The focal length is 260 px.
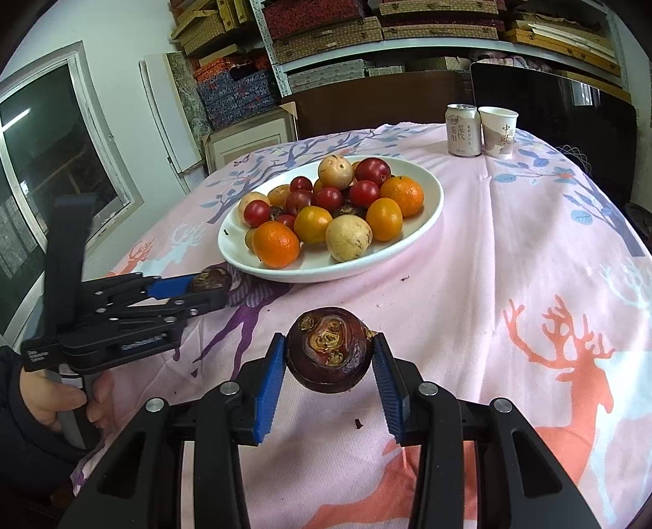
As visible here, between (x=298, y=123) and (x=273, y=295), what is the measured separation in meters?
1.233

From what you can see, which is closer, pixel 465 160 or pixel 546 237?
pixel 546 237

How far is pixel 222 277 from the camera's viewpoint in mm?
220

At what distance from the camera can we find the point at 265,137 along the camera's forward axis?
4.102 ft

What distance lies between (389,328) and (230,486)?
0.512 ft

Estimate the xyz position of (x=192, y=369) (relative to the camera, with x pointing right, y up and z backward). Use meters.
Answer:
(-0.117, -0.091, -0.191)

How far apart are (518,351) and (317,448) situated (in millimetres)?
144

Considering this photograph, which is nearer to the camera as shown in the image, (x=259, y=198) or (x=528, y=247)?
(x=528, y=247)

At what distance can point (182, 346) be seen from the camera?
8.49 inches

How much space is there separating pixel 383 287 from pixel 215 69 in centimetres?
173.9

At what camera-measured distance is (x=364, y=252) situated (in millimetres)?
234

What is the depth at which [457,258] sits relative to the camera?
211 millimetres

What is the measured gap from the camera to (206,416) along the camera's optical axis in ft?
0.202

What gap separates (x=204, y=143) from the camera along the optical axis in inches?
54.47

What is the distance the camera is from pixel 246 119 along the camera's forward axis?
1261 millimetres

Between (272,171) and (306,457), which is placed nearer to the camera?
(306,457)

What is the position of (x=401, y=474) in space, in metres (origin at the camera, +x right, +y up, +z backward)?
(0.040, -0.110, -0.098)

